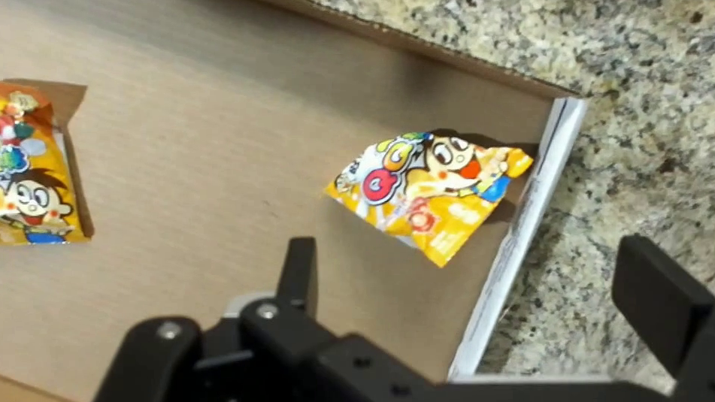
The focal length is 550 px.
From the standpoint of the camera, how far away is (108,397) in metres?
0.09

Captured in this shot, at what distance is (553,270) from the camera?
0.35 metres

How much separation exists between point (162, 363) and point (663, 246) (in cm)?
30.3

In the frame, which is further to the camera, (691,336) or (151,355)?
(691,336)

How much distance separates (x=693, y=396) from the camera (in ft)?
0.27

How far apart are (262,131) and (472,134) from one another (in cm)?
13.1

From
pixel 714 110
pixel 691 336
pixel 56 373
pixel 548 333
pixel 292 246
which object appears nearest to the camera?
pixel 691 336

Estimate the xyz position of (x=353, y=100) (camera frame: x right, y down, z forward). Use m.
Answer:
(-0.002, -0.062, 0.338)

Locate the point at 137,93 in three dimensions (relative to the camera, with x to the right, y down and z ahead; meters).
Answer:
(-0.139, -0.068, 0.353)

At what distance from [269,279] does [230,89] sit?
0.413 feet

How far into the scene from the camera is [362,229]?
1.159 feet

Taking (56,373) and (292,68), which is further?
(56,373)

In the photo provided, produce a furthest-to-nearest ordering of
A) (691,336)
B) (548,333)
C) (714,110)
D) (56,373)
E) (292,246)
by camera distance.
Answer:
(56,373) > (548,333) > (714,110) > (292,246) > (691,336)

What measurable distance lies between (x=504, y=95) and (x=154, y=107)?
0.22 meters

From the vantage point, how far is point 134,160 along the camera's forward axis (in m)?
0.36

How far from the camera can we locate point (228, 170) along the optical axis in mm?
356

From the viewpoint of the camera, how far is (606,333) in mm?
319

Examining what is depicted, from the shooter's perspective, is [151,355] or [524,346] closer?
[151,355]

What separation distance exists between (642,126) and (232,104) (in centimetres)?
24.8

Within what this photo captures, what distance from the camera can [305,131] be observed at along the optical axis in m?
0.34

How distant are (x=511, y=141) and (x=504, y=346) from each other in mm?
134

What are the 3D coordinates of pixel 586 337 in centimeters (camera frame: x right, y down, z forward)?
(14.1, 8.4, 33.6)

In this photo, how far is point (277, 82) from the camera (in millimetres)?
342
